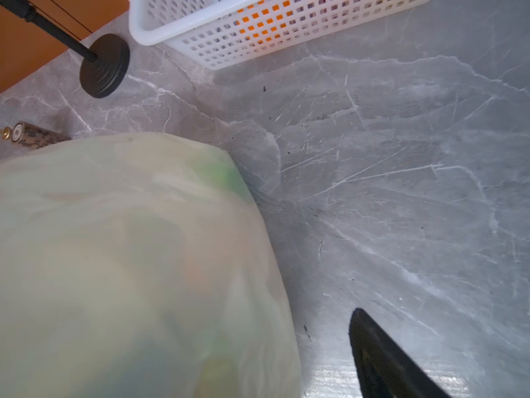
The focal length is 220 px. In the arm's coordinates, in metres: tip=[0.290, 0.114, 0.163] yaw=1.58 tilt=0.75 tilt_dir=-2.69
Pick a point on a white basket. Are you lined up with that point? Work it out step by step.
White basket: pixel (227, 32)
Where the gripper would land, going straight down: (315, 272)
Error right in the image: about -0.070 m
Error up in the image: about 0.236 m
Image right, in the arm's axes = (cos(yaw), sin(yaw)) = (cos(1.58), sin(1.58)) = (-0.009, 1.000)
Image up, in the arm's axes = (-sin(yaw), cos(yaw)) = (-1.000, -0.009)
Move = error right * image right + error up * image up = -0.070 * (-0.009, 1.000) + 0.236 * (-1.000, -0.009) = (-0.235, -0.072) m
Goal = tip + move = (0.290, 0.114) + (-0.235, -0.072) = (0.055, 0.042) m
Distance to move = sqrt((-0.235)^2 + (-0.072)^2) = 0.246 m
Lined up (within 0.02 m)? 0.246 >= 0.02, so no
